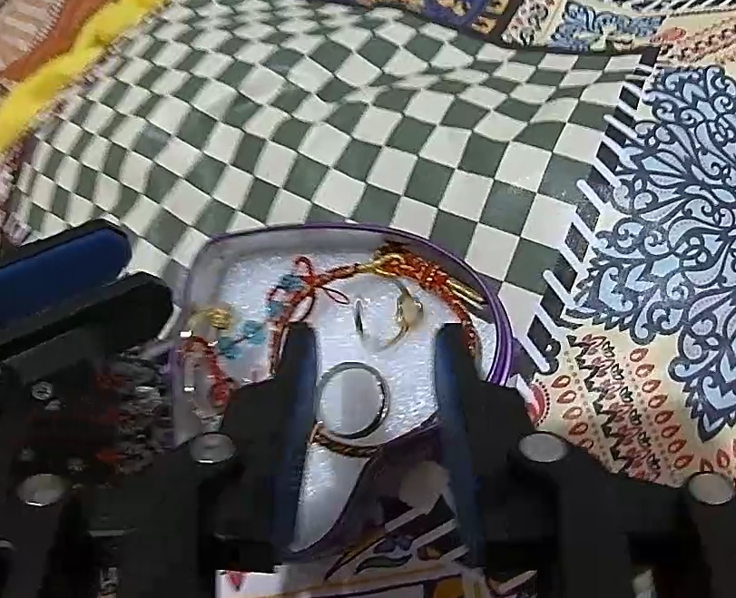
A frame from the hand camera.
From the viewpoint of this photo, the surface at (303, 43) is 23 centimetres away.
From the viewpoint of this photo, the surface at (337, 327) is 16 centimetres away.
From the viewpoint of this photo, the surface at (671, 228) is 15 centimetres away.
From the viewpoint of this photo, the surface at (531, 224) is 17 centimetres away.
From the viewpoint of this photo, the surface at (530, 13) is 24 centimetres away.
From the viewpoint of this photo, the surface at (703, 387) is 14 centimetres away.
